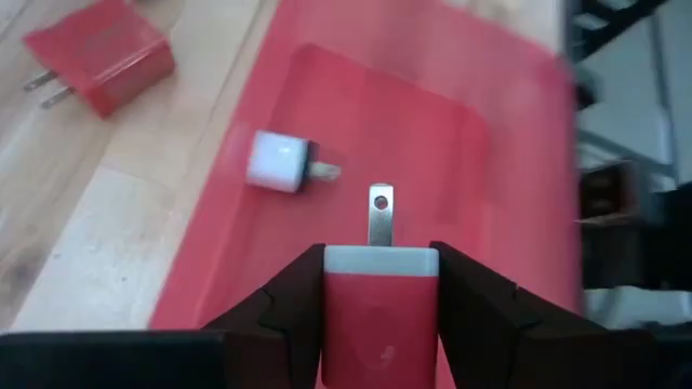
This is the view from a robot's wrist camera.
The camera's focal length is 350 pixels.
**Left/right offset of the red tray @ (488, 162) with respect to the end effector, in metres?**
Should be 0.098 metres right.

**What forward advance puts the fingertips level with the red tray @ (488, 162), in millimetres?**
Roughly 170 millimetres ahead of the tips.

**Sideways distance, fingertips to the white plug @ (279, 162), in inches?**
Probably 1.9 inches left.

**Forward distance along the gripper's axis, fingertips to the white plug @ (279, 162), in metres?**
0.091 metres in the pointing direction.

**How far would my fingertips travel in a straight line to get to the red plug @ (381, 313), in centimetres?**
2.7 centimetres, roughly.

